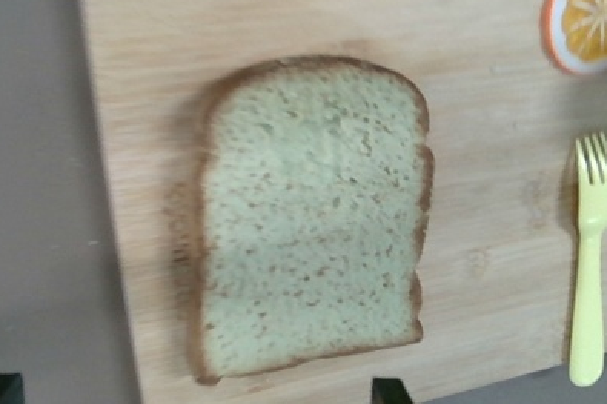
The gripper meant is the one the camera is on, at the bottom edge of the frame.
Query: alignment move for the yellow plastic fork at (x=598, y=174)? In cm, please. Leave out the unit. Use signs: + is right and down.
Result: [+19.2, -4.5]
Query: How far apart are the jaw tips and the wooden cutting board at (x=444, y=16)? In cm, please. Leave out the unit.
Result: 19.2
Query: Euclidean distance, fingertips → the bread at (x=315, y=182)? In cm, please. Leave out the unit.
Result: 11.6
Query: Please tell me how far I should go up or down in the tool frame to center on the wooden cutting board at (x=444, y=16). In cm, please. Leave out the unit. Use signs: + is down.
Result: -11.8
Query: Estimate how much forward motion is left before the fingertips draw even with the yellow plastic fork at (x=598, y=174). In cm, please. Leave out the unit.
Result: 13.9
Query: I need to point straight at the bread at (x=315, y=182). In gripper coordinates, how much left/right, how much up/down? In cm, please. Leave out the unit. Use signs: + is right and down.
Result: [+4.3, -4.6]
